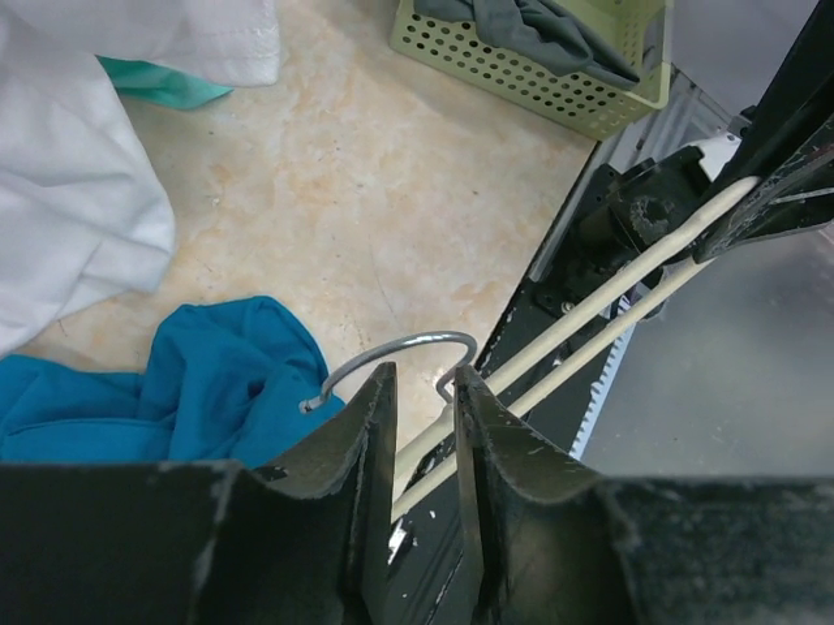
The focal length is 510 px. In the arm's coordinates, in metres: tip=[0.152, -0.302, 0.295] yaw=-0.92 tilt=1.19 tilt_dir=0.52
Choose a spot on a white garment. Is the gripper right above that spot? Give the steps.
White garment: pixel (85, 208)
Spot straight below the gripper: (319, 437)
Gap right in the image ≈ -0.158 m
Gap up in the image ≈ 0.120 m
Image right, in the arm's axes = (cos(yaw), sin(yaw)) = (cos(-0.92), sin(-0.92)) = (0.606, -0.796)
Image up, in the arm's axes = (-sin(yaw), cos(yaw)) = (0.796, 0.606)
Move = gap right · image right + gap up · image up = -0.158 · (0.606, -0.796) + 0.120 · (0.796, 0.606) = (0.000, 0.198) m
Target = tip + move = (0.152, -0.302) + (0.000, 0.198) = (0.152, -0.104) m
Distance to move = √(0.000² + 0.198²) = 0.198 m
Lined up (within 0.02 m)? 0.198 ≥ 0.02, so no
